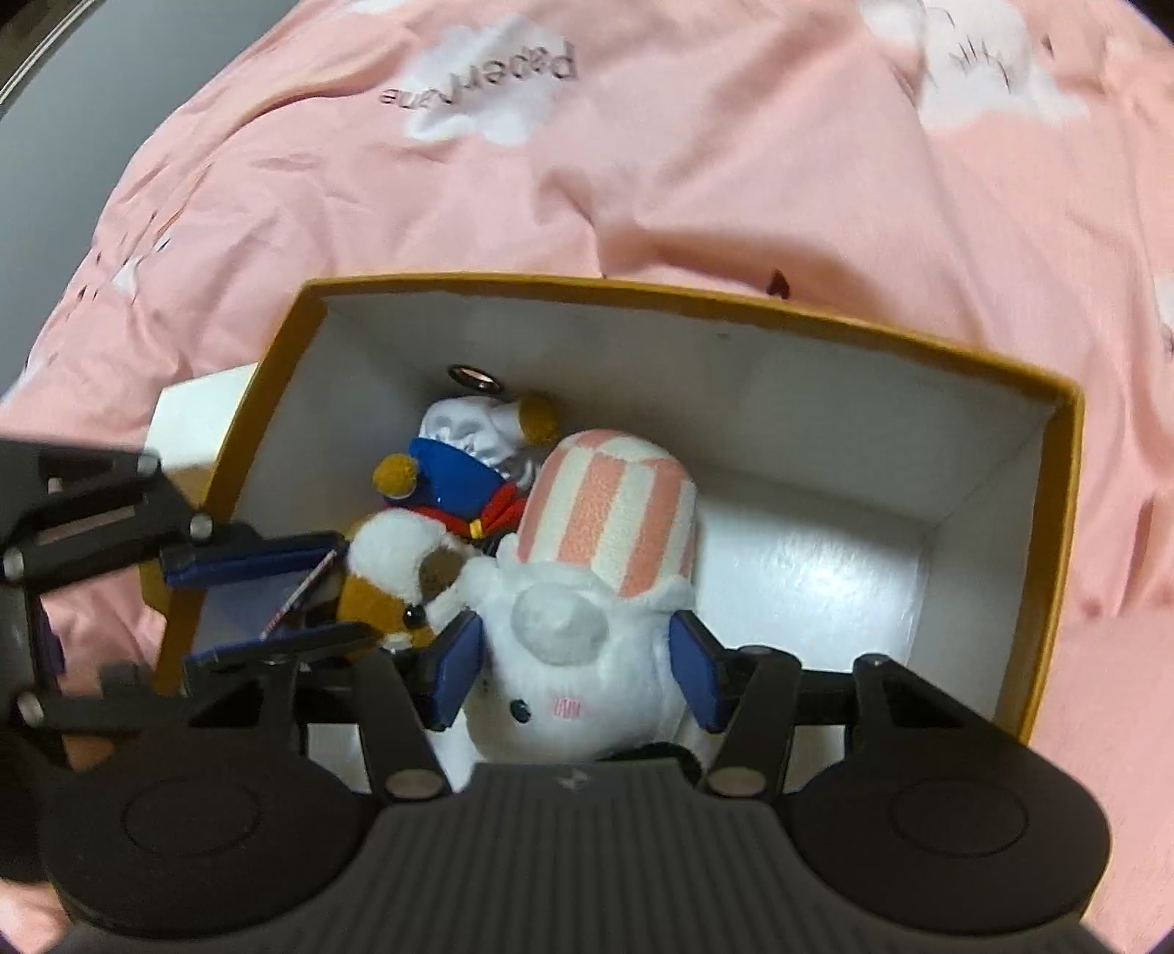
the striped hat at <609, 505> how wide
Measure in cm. That'd be about 4.6 centimetres.
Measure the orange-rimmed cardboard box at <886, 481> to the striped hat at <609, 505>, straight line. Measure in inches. roughly 3.5 inches
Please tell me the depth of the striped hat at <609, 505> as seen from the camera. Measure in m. Approximately 0.137 metres.
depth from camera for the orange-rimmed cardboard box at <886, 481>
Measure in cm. About 14.9 centimetres.
